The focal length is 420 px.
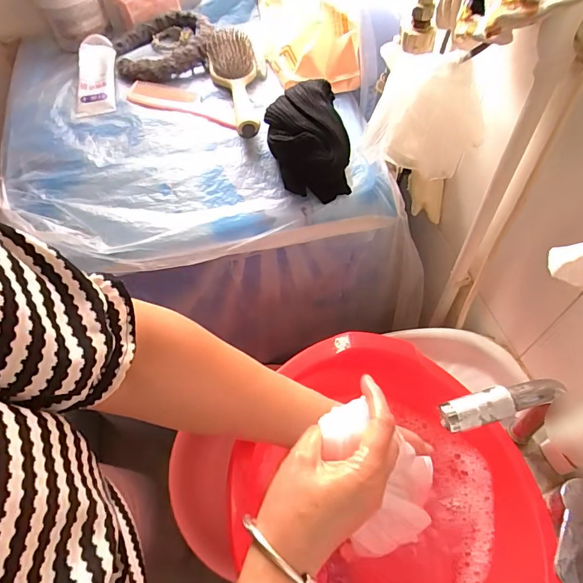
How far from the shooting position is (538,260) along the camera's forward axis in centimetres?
53.4

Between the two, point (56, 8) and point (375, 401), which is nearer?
point (375, 401)

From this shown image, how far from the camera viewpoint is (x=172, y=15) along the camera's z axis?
699mm

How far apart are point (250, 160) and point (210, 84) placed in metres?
0.161

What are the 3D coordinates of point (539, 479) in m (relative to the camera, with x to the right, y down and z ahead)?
(0.287, 0.218, 0.491)

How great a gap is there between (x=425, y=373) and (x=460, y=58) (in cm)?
35.4

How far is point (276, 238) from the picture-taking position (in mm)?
558

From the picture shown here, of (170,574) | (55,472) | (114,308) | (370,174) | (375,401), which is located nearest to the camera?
(55,472)

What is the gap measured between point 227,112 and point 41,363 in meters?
0.496

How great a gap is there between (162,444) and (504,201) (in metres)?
0.993

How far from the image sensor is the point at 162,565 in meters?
1.096

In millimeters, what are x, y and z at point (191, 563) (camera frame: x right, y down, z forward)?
(-260, 706, 1100)

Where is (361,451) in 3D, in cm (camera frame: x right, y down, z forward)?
(4.8, 10.9, 29.0)

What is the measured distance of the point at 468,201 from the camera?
2.067 feet

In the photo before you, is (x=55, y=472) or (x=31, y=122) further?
(x=31, y=122)

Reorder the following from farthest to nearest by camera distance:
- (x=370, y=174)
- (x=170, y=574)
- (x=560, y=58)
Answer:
(x=170, y=574)
(x=370, y=174)
(x=560, y=58)

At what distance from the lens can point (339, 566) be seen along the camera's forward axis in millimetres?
497

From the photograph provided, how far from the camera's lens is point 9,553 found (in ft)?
0.568

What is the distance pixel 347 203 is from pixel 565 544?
44.1cm

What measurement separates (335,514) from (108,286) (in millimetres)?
204

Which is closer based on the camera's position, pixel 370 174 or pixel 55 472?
pixel 55 472

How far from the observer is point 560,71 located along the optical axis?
0.378 meters

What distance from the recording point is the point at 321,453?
30.0 centimetres
